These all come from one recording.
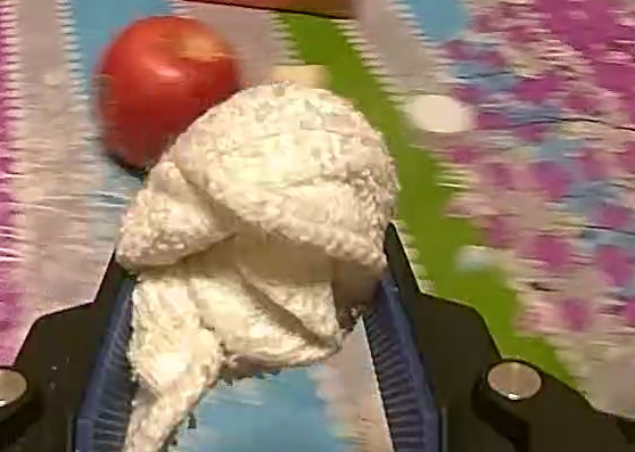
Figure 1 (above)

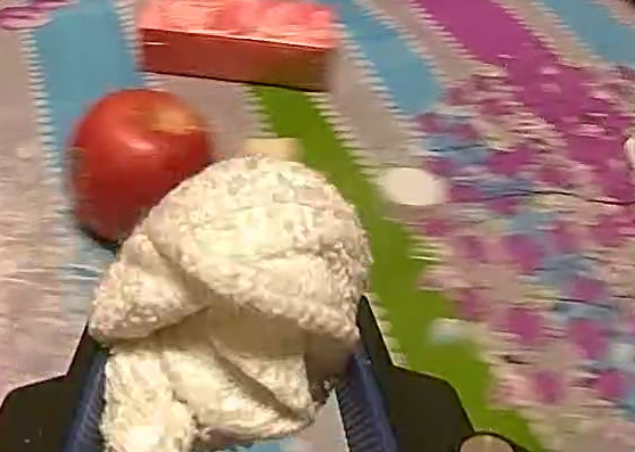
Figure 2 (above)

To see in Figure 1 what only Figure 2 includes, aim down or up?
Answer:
up
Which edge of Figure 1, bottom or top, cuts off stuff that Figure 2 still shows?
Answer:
top
